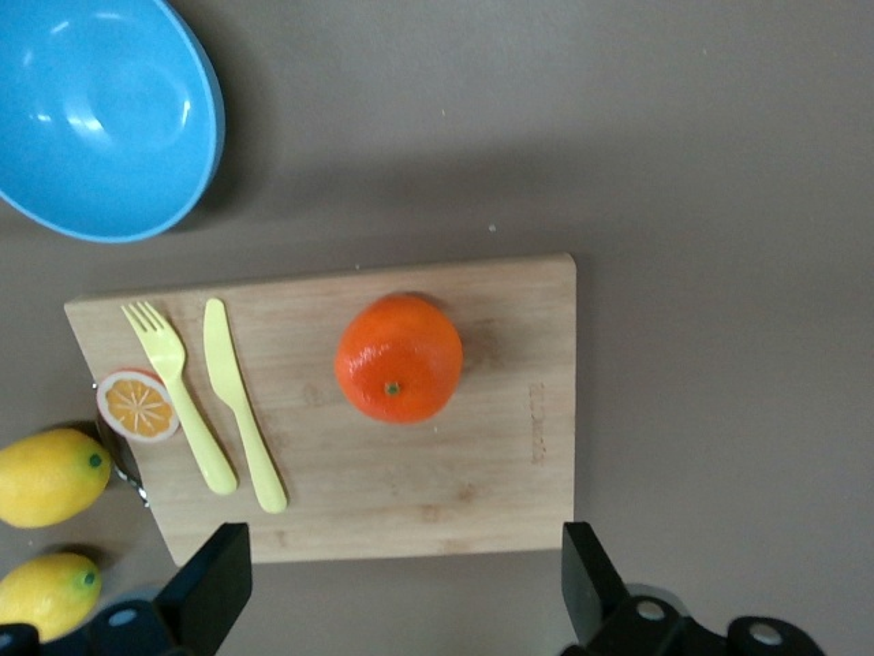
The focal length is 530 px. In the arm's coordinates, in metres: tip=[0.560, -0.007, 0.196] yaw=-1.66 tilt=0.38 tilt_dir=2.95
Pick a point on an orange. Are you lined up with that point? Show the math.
Orange: at (399, 361)
Where the gripper would land: (432, 320)
Gap right in the picture ≈ -0.018 m
Gap up in the picture ≈ -0.015 m
Picture right, in the arm's axes = (cos(yaw), sin(yaw)) = (cos(-1.66), sin(-1.66)) = (-0.089, -0.996)
Picture up, in the arm's axes = (-sin(yaw), cos(yaw)) = (0.996, -0.089)
Move = gap right × picture right + gap up × picture up = -0.018 × (-0.089, -0.996) + (-0.015) × (0.996, -0.089) = (-0.013, 0.019) m
Target = tip + move = (0.560, -0.007) + (-0.013, 0.019) = (0.547, 0.012) m
Distance to move = √((-0.013)² + 0.019²) = 0.023 m
Lined up (within 0.02 m)? 0.023 ≥ 0.02, so no
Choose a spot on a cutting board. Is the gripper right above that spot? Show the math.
Cutting board: at (474, 479)
Where the gripper would land: (432, 320)
Gap right in the picture ≈ 0.026 m
Gap up in the picture ≈ -0.143 m
Picture right, in the arm's axes = (cos(yaw), sin(yaw)) = (cos(-1.66), sin(-1.66)) = (-0.089, -0.996)
Picture up, in the arm's axes = (-sin(yaw), cos(yaw)) = (0.996, -0.089)
Move = gap right × picture right + gap up × picture up = 0.026 × (-0.089, -0.996) + (-0.143) × (0.996, -0.089) = (-0.145, -0.013) m
Target = tip + move = (0.560, -0.007) + (-0.145, -0.013) = (0.415, -0.020) m
Distance to move = √((-0.145)² + (-0.013)²) = 0.146 m
Lined up (within 0.02 m)? 0.146 ≥ 0.02, so no
